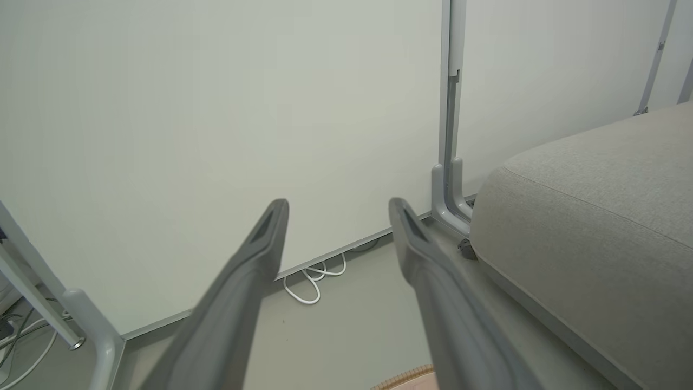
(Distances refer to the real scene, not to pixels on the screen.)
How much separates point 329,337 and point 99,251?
1.738ft

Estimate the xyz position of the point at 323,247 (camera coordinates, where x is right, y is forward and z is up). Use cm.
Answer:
(-6.5, 75.6, -17.5)

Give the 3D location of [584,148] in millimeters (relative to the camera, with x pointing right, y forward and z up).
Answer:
(472, 509, 74)

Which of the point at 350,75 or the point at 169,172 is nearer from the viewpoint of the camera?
the point at 169,172

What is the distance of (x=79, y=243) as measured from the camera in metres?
0.504

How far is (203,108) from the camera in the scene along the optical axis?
51.0cm

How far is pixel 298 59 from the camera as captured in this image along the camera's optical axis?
1.795 feet

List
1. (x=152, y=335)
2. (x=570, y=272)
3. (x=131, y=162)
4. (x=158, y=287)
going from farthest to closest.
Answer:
(x=152, y=335) > (x=158, y=287) > (x=131, y=162) > (x=570, y=272)

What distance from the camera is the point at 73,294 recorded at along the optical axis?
527 mm

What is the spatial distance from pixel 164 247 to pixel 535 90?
1.169 meters

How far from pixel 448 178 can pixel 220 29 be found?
737mm

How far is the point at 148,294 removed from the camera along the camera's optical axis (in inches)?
23.55

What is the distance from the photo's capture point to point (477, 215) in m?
0.614

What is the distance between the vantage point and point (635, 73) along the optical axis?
1.084m

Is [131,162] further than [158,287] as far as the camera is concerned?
No

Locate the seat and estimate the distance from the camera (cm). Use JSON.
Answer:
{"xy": [590, 216], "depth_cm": 39.2}

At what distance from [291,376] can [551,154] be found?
2.336 ft

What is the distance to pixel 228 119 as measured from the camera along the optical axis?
536 mm
